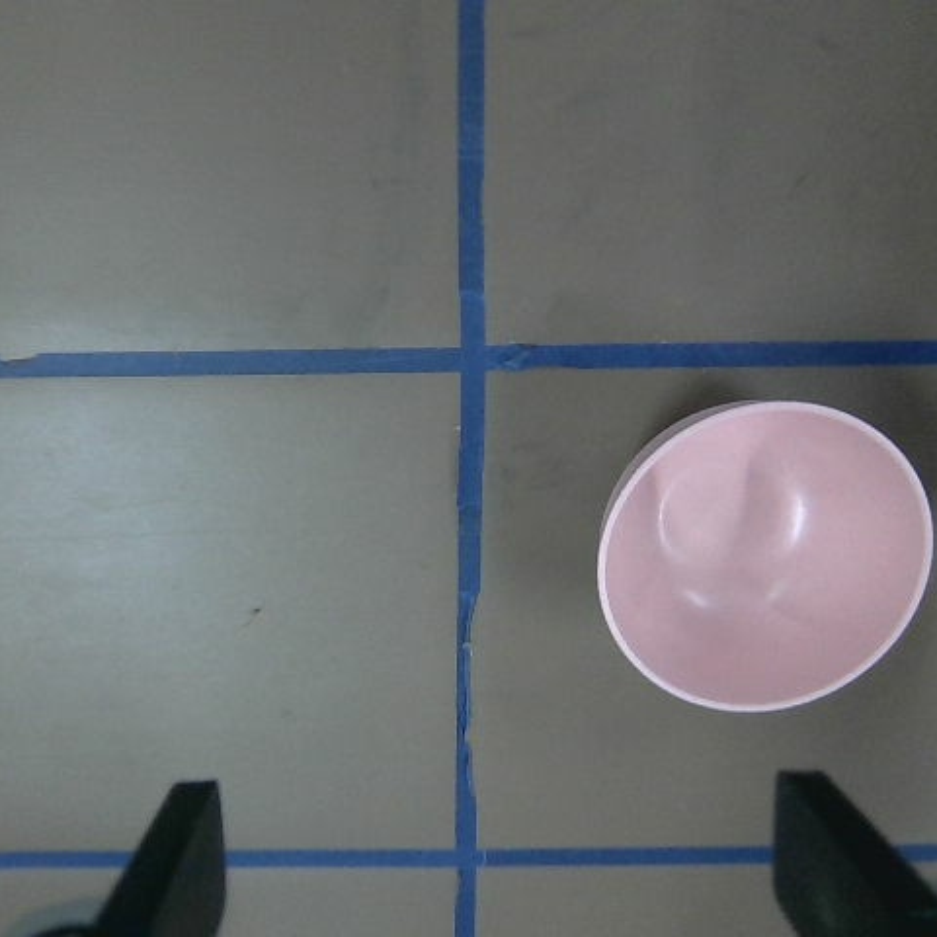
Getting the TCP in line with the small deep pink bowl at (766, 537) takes 12.7cm to the right and 0.8cm up.
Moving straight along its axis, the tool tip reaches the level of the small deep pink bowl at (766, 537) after 21.9cm.
